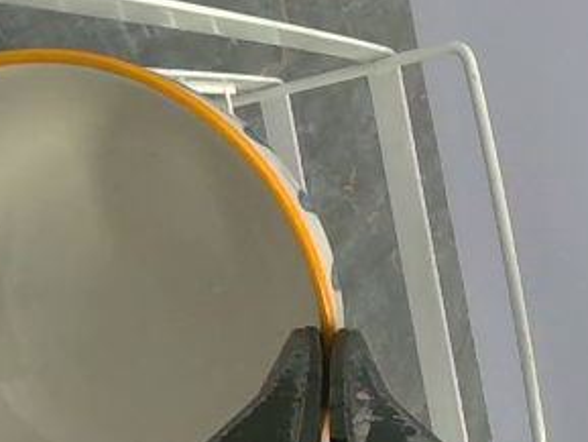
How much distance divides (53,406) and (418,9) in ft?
1.868

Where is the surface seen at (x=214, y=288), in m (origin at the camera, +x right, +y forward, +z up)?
(-0.016, 0.166, -0.014)

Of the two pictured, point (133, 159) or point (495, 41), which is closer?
point (133, 159)

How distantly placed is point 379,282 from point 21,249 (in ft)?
1.199

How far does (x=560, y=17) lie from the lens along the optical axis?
62.0cm

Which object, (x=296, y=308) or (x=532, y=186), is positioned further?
(x=532, y=186)

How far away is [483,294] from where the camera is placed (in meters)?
0.658

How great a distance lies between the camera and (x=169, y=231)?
0.166 meters

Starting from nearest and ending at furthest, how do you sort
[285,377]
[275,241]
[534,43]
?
[285,377], [275,241], [534,43]

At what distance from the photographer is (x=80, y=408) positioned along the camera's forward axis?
174 mm

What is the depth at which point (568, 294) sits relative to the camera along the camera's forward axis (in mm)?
642

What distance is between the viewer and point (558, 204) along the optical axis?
63.7 centimetres

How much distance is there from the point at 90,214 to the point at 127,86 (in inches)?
1.30

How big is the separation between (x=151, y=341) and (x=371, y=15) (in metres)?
0.441

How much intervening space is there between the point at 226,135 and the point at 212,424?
6.2cm

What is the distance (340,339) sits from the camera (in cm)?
13.6

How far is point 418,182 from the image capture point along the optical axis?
0.311 meters

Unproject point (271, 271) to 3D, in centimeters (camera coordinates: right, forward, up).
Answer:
(-0.4, 15.8, -1.0)

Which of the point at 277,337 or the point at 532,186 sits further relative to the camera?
the point at 532,186

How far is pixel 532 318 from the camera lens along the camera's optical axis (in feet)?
2.157

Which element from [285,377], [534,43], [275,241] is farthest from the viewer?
[534,43]

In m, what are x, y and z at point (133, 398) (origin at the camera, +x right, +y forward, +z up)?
(-0.035, 0.173, -0.038)

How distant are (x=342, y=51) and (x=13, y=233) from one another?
0.159 m
